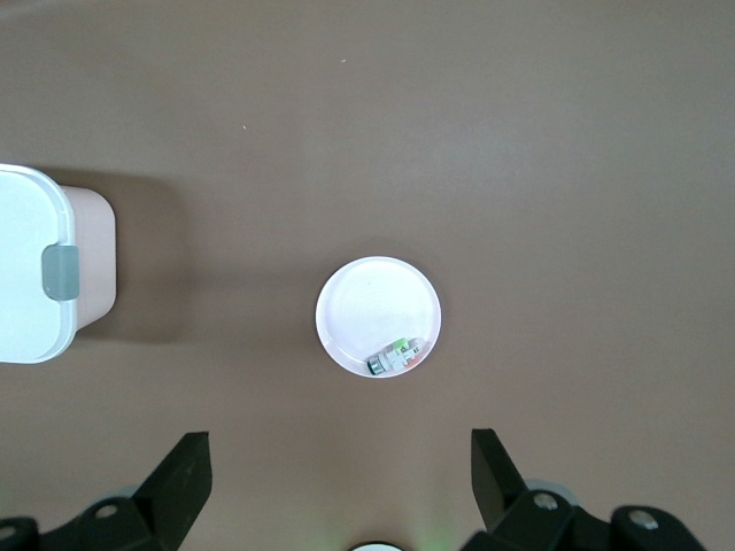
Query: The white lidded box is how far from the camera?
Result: 51.5 cm
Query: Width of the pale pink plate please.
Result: 18.6 cm
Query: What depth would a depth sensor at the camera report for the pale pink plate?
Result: 66.7 cm
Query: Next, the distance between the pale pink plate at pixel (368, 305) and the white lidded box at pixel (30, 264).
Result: 42.7 cm
